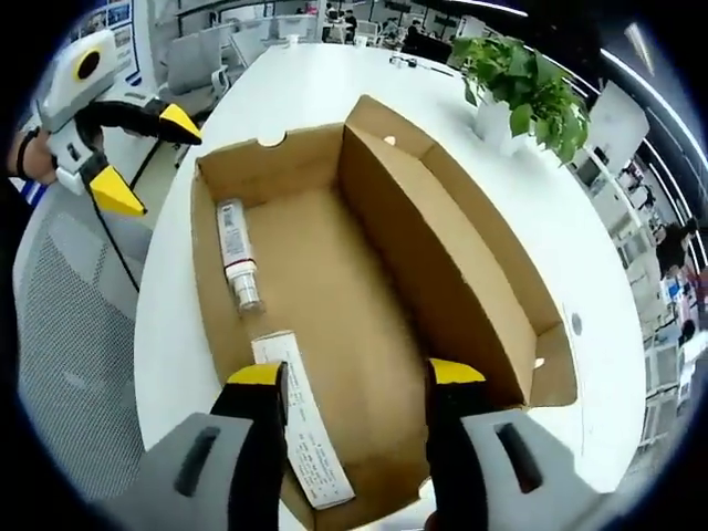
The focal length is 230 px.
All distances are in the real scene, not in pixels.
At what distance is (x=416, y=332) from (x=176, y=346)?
230 mm

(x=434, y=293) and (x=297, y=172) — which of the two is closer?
(x=434, y=293)

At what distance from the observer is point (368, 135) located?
8.70 inches

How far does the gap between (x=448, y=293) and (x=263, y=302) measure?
6.02 inches

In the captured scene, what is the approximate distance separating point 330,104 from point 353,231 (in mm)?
339

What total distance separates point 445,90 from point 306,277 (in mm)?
847

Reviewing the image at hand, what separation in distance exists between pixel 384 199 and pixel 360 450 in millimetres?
217

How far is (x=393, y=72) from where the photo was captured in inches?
25.29

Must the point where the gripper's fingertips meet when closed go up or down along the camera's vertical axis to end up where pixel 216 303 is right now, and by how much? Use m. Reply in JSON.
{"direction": "up", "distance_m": 0.028}

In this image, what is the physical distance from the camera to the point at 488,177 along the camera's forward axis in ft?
1.187

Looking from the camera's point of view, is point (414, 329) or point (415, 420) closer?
point (415, 420)

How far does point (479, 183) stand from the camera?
1.133ft

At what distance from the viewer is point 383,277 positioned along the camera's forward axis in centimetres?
22.8

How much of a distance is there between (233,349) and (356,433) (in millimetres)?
119

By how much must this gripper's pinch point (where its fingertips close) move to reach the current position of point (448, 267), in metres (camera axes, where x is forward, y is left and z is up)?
(0.022, -0.052, 0.052)

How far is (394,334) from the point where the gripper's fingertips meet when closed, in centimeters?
7.8

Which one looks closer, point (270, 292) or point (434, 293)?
point (434, 293)

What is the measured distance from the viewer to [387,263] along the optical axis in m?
0.226

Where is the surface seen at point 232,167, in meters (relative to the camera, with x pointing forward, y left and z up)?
(0.186, 0.115, 0.089)

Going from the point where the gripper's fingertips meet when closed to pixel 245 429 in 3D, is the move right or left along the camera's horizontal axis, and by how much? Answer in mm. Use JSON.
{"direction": "left", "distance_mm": 45}

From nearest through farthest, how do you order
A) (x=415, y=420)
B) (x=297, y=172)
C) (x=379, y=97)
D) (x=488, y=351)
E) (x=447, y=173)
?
(x=488, y=351), (x=415, y=420), (x=297, y=172), (x=447, y=173), (x=379, y=97)

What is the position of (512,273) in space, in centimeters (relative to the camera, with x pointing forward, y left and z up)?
(23.1, -18.7, -1.4)

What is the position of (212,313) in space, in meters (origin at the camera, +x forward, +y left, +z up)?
(0.120, 0.086, -0.031)

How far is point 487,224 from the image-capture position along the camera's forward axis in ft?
0.828

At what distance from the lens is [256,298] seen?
7.14 inches

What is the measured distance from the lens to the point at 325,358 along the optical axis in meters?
0.182

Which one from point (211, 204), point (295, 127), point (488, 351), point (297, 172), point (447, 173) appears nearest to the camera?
point (488, 351)
